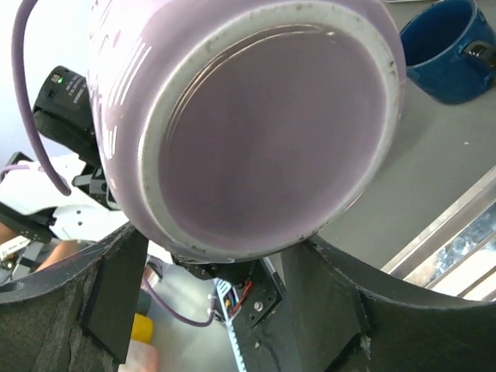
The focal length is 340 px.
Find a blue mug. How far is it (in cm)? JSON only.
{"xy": [442, 25], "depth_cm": 38.8}
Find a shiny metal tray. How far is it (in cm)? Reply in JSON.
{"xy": [450, 260], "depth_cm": 32.1}
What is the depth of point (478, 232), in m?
0.31
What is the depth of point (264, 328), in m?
0.48
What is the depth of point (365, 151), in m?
0.10
